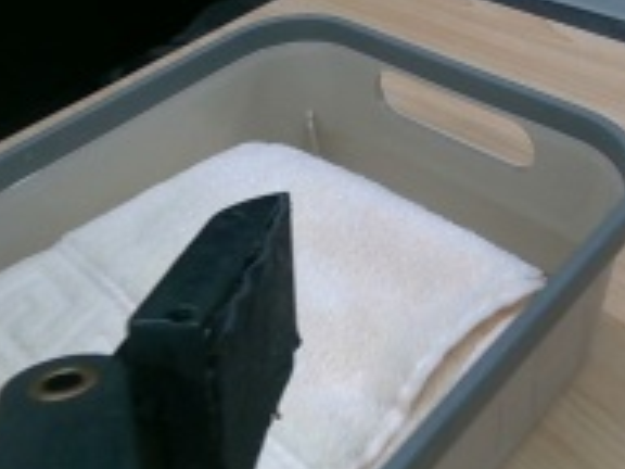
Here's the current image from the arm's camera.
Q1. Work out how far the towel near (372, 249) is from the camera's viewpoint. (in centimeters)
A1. approx. 27.8 centimeters

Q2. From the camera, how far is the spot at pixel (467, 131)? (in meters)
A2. approx. 0.375 meters

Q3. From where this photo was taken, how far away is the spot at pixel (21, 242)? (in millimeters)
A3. approx. 286 millimeters

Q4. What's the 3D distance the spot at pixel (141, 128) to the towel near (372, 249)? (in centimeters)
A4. approx. 10.6 centimeters

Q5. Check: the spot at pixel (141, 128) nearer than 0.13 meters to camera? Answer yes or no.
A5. no

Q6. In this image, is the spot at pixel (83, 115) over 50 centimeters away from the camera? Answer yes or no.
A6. no

